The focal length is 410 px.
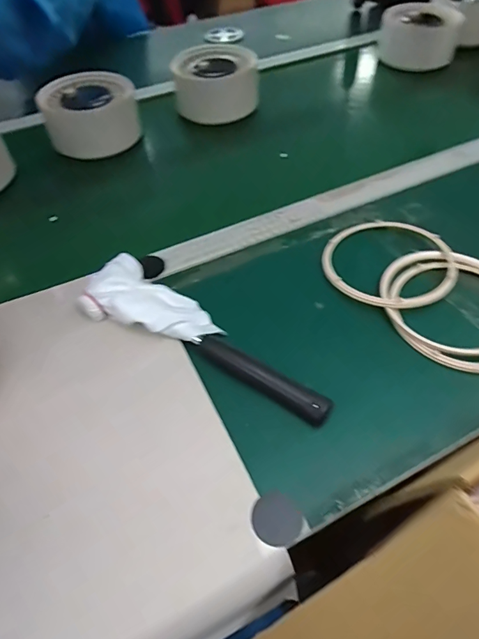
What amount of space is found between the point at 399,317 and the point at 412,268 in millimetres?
75

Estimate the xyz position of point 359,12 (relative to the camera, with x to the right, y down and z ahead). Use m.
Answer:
(0.307, -0.787, 1.057)

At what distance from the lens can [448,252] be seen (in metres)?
0.46

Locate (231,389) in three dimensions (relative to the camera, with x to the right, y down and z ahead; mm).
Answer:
(-8, 71, 419)

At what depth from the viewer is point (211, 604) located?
0.926ft

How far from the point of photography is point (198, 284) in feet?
1.53

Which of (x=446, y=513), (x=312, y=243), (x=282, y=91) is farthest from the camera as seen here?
(x=282, y=91)

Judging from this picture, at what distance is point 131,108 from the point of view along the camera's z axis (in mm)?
687

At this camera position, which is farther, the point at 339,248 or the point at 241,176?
the point at 241,176

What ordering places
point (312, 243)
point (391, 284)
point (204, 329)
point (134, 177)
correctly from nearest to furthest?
point (204, 329) < point (391, 284) < point (312, 243) < point (134, 177)

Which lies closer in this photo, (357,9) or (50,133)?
(50,133)

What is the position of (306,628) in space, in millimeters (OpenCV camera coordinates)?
(43, 195, 261)

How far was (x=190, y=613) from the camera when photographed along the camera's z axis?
0.28 m

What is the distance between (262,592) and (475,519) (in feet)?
0.56

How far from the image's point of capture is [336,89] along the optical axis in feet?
3.43

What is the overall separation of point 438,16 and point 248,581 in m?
0.98

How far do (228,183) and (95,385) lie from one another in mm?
432

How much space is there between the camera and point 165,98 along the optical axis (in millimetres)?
790

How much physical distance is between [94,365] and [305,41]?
3.313 feet

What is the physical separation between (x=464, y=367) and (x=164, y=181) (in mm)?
553

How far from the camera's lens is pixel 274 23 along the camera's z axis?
99.5 centimetres

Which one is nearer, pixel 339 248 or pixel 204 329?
pixel 204 329

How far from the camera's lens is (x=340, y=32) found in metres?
1.05
